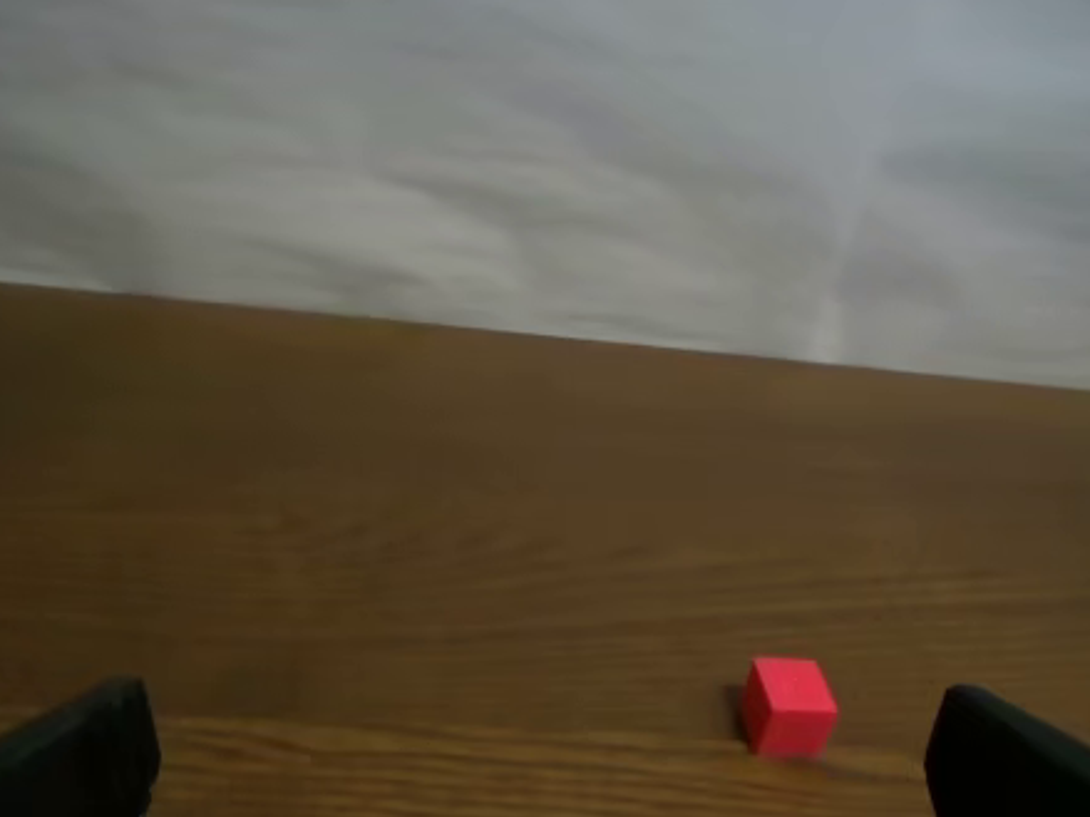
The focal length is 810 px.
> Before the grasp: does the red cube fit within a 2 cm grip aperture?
nope
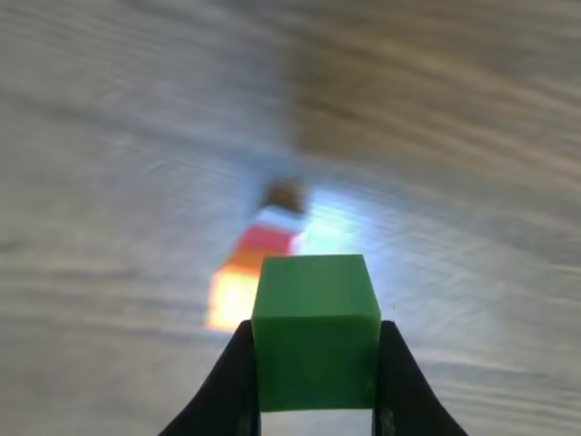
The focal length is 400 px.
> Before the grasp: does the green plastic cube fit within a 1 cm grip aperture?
nope
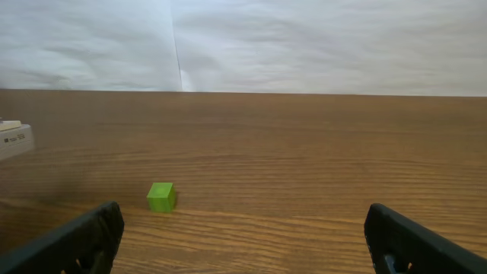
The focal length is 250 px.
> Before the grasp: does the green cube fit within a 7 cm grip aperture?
yep
